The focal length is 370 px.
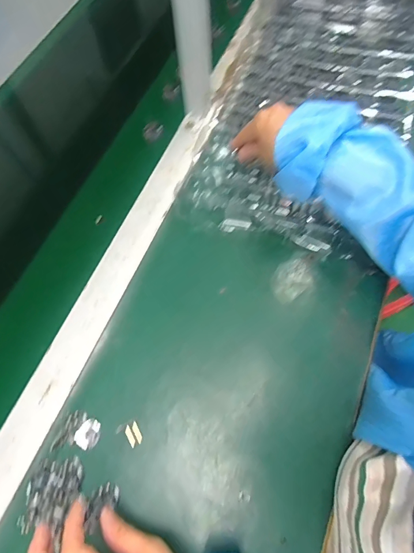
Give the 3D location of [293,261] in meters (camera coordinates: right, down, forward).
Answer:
(0.109, -0.019, 0.468)

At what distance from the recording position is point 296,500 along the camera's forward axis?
0.362 m

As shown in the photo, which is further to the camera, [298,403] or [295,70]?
[295,70]

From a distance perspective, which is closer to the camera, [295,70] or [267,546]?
[267,546]

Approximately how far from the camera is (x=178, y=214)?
49.9cm

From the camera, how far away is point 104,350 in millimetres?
429

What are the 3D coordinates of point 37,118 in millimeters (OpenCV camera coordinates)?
(-378, -353, 826)

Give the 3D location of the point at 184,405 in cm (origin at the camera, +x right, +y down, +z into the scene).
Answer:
(-2.5, 14.0, 40.2)

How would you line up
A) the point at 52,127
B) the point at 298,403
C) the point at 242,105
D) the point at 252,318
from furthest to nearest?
the point at 52,127, the point at 242,105, the point at 252,318, the point at 298,403

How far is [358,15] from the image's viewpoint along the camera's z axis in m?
0.592

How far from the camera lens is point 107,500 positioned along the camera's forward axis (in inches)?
14.36

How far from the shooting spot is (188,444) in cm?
38.3

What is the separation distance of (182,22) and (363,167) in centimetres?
28.0

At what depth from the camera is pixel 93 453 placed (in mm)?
387

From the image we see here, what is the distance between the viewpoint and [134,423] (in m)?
0.396

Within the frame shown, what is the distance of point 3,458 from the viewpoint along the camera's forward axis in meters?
0.398

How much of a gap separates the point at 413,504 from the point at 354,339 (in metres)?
0.197

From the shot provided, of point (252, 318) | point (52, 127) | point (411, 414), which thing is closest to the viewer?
point (411, 414)

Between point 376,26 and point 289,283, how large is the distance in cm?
45.9

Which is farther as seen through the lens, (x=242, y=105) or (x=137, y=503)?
(x=242, y=105)

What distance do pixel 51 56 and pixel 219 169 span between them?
518 mm

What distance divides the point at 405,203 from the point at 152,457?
0.363 m

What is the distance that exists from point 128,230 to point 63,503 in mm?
318
